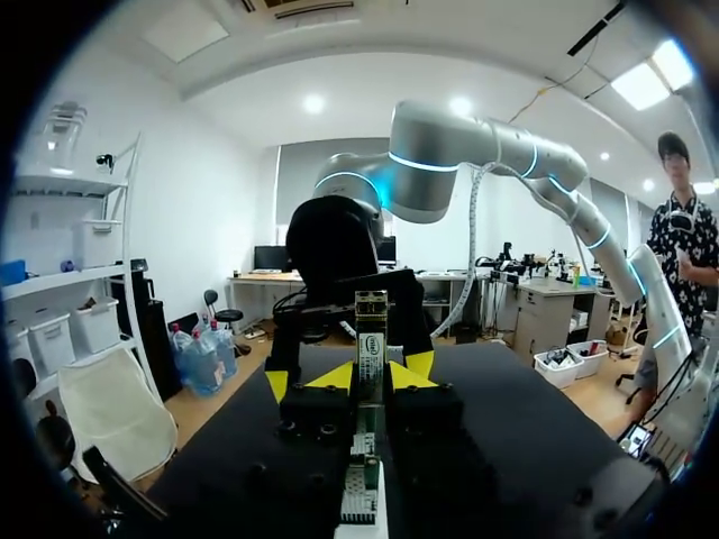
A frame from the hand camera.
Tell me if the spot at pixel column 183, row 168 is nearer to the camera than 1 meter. No.
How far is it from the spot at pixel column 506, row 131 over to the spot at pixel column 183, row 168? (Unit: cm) ~254.8 centimeters
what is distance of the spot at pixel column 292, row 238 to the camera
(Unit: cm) That's 17.3 centimeters.
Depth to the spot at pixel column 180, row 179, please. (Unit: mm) The spot at pixel column 180, row 179 sits about 1572 millimeters away.
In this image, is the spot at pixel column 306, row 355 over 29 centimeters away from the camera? Yes.
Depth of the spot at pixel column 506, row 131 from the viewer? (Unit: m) It's about 0.256 meters away.
